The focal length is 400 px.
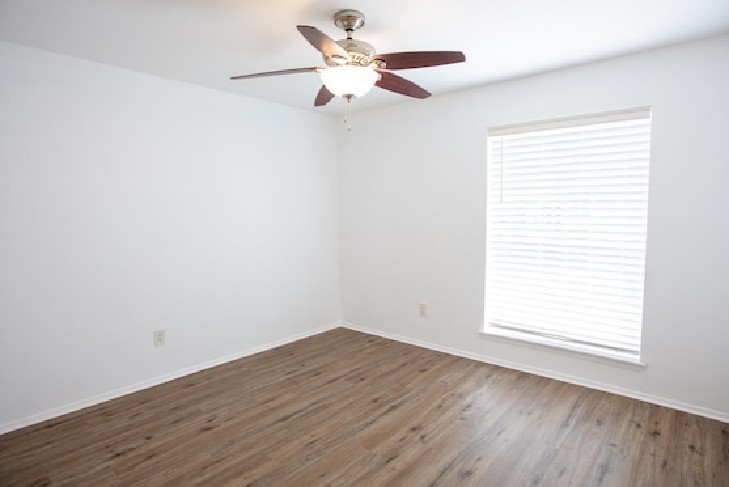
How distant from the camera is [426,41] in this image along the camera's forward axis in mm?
2543

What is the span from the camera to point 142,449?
2370 mm

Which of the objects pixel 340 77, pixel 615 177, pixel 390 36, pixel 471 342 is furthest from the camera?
pixel 471 342

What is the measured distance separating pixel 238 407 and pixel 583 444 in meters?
2.22

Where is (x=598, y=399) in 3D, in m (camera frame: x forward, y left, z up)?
(2.89, -1.68, -1.12)

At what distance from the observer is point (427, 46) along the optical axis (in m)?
2.62

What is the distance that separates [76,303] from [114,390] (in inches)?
28.4

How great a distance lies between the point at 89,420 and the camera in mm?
2693

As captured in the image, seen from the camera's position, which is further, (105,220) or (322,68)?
(105,220)

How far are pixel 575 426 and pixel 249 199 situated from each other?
3166 millimetres

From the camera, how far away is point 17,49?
254cm

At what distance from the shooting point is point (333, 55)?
1995 mm

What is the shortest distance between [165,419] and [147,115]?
223 centimetres

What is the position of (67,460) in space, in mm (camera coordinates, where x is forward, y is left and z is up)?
(2274, 1660, -1211)

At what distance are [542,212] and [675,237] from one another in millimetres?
901

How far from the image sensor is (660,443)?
92.8 inches

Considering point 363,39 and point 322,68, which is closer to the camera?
point 322,68

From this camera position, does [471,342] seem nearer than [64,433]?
No

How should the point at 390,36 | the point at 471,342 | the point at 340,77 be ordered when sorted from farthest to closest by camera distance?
the point at 471,342 > the point at 390,36 > the point at 340,77

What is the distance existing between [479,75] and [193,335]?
320cm

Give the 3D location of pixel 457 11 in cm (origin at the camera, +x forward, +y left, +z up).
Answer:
(215, -50, 124)

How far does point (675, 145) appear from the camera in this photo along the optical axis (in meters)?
2.65

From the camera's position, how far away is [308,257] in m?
4.43
